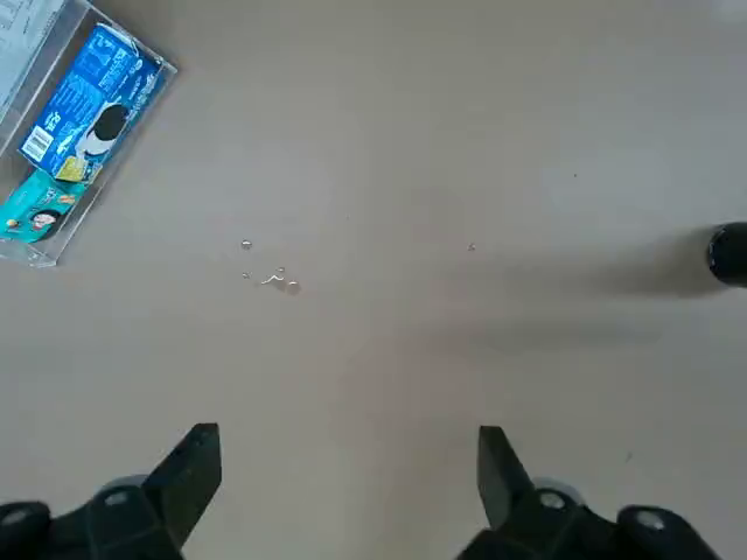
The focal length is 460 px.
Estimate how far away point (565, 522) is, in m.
0.09
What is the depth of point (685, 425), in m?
0.62
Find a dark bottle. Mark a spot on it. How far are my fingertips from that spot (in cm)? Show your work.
Where the fingertips would meet: at (351, 433), depth ≈ 15.6 cm
Dark bottle: at (728, 252), depth ≈ 56.4 cm
Ahead = object depth − fingertip depth = 56.4 − 15.6 = 40.8 cm
Right of the fingertips ≈ 45.2 cm
Down from the fingertips ≈ -9.3 cm
Total distance = √(ahead² + right² + down²) = √(40.8² + 45.2² + (-9.3)²) = 61.6 cm
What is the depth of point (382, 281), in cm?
60.5
